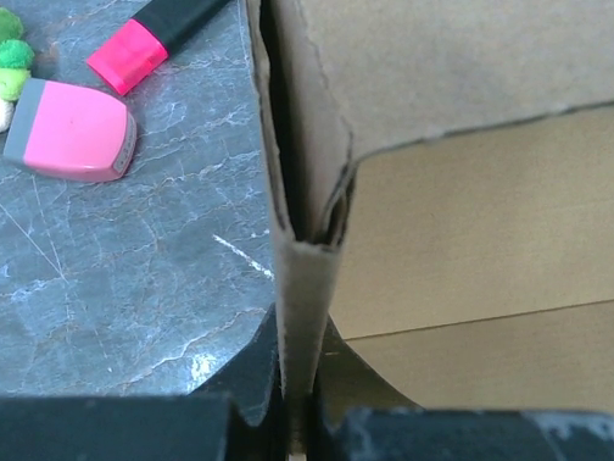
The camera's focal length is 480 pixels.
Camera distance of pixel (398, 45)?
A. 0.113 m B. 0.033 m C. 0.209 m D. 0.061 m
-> D. 0.061 m
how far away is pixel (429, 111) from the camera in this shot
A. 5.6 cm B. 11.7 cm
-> A. 5.6 cm
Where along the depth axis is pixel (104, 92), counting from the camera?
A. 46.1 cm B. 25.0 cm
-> B. 25.0 cm
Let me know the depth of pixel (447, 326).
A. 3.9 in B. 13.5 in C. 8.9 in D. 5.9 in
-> C. 8.9 in
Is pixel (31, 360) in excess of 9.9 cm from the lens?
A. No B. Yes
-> B. Yes
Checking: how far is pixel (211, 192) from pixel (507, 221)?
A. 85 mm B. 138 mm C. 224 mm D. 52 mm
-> B. 138 mm
